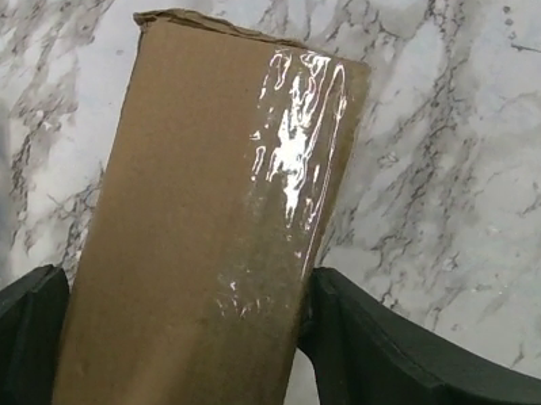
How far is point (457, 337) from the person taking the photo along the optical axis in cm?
30.8

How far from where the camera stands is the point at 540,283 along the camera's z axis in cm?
31.0

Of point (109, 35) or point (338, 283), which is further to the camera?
point (109, 35)

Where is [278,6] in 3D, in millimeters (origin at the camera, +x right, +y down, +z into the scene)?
(4, -121, 333)

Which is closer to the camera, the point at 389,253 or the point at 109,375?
the point at 109,375

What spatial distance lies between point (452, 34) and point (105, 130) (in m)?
0.217

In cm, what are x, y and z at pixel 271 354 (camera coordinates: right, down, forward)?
(0.0, 3.8, 13.3)

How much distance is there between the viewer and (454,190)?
0.317 m

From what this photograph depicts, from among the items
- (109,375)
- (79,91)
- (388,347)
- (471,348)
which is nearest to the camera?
(388,347)

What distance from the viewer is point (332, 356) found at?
0.118m

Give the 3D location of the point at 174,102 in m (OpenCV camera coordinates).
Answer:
(-0.026, -0.026, 0.139)

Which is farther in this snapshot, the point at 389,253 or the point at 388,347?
the point at 389,253

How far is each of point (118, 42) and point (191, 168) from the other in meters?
0.231

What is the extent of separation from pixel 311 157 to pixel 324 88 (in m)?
0.019

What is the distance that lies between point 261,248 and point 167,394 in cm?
4.2

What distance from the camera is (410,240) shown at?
1.032 ft

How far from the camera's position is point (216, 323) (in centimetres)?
12.9

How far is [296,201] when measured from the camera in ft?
0.452

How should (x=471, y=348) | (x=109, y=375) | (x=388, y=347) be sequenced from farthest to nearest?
(x=471, y=348)
(x=109, y=375)
(x=388, y=347)

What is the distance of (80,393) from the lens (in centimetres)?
12.7

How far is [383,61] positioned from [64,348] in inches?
10.25

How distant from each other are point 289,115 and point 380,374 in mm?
73

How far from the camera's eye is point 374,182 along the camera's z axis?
1.046 ft
